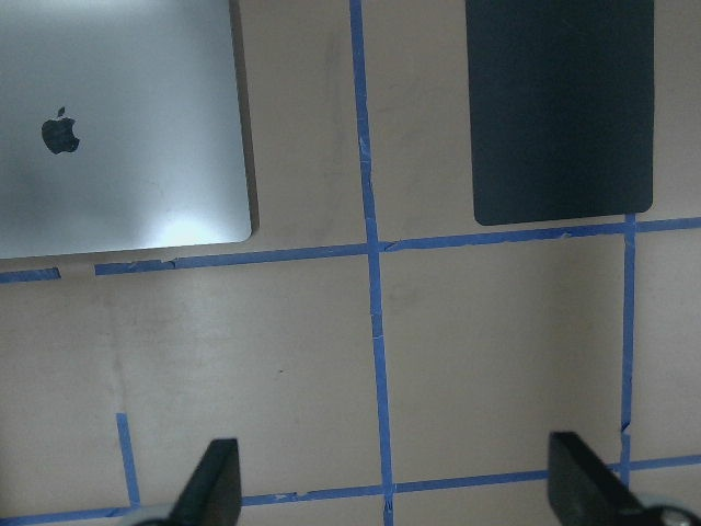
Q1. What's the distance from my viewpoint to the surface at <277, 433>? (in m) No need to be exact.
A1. Roughly 0.48 m.

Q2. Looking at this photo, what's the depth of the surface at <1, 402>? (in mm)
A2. Roughly 469 mm.

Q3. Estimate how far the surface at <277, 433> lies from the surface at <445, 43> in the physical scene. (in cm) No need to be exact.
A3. Roughly 38 cm.

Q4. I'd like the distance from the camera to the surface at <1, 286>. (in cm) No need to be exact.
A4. Roughly 45 cm.

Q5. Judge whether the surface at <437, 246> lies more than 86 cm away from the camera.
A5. No.

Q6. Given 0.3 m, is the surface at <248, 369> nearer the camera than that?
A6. No.

